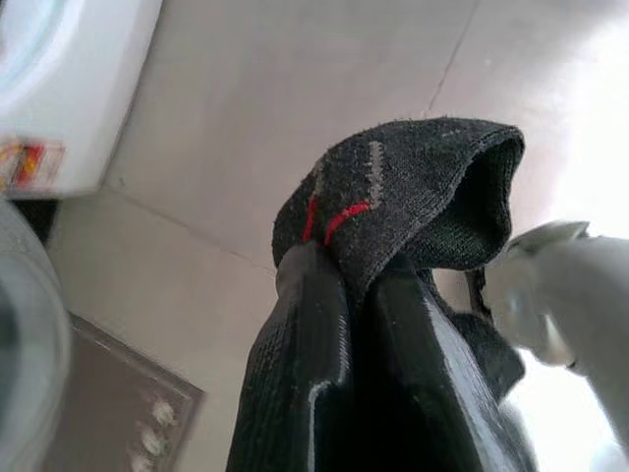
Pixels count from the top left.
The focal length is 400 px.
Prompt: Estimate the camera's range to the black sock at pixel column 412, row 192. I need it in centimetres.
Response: Somewhere near 8.2 centimetres.

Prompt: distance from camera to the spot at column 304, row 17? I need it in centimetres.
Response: 67.3 centimetres.

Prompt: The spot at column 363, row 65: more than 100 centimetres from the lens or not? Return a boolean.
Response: false

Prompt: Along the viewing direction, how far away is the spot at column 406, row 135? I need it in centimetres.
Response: Maybe 9.3 centimetres.

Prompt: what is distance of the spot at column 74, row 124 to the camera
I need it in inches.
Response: About 24.5 inches from the camera.

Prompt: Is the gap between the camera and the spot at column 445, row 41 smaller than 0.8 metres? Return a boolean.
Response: true

